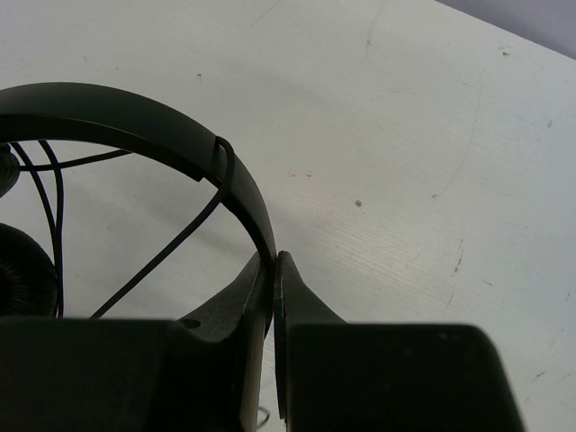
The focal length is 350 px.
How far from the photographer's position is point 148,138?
0.090m

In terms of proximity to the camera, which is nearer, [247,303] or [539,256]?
[247,303]

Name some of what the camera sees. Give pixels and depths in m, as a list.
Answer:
- thin black headband (117, 112): 0.092 m

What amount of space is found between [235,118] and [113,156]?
0.427 feet

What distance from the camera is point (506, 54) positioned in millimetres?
341

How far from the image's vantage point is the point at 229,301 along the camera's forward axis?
91 millimetres

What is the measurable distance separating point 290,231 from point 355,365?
317 millimetres

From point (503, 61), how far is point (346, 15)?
0.161m

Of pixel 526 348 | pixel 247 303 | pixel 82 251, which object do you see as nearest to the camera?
pixel 247 303

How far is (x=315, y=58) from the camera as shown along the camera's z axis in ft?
1.157

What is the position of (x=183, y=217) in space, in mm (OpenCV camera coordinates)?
(-106, -4, 356)

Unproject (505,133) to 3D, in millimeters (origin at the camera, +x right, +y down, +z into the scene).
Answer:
(211, -85, 338)

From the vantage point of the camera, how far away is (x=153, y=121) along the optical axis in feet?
0.314

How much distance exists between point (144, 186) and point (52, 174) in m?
0.102

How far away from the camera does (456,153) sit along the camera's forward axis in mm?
341

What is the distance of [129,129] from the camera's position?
0.089 m

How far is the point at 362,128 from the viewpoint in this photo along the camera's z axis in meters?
0.347

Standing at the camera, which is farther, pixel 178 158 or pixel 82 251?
pixel 82 251
